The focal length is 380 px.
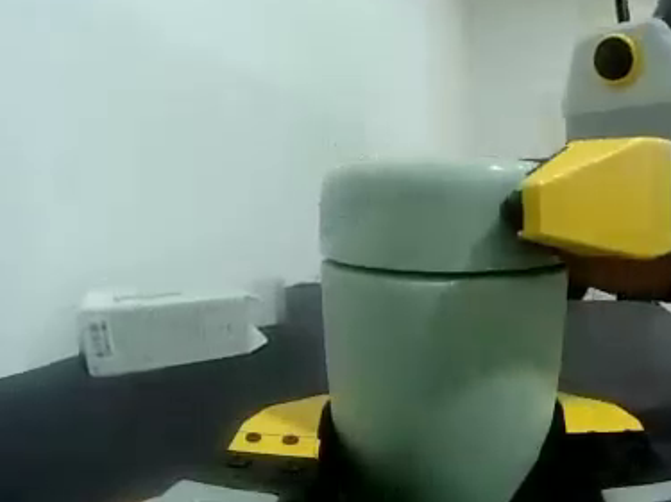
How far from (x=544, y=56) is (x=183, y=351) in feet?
8.194

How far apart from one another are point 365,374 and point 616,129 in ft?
0.492

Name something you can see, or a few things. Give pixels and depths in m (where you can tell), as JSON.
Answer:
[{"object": "white box", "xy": [172, 331], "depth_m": 0.342}, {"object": "cup", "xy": [441, 411], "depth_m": 0.070}, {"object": "white wall", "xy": [118, 72]}, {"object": "black table", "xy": [65, 429]}]

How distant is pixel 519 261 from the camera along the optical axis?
65 mm

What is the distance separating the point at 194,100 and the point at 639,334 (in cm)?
69.4

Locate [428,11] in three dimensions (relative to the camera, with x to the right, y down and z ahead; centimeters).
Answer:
(36.0, -107.6, 141.3)

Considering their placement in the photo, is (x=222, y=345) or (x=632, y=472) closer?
(x=632, y=472)

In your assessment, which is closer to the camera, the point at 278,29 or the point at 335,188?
the point at 335,188

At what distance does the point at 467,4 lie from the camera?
81.36 inches

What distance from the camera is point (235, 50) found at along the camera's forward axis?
550mm

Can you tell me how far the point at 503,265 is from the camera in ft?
0.211

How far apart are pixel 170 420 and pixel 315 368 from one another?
0.509ft

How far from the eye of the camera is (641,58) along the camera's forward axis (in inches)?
4.19

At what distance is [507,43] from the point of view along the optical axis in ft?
6.554

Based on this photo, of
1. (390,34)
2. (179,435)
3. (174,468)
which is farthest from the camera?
(390,34)

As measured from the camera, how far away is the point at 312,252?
2.656 ft

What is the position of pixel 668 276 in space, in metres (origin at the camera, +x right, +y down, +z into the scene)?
(0.161, 0.015, 0.132)

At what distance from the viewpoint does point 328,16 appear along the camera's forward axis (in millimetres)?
772
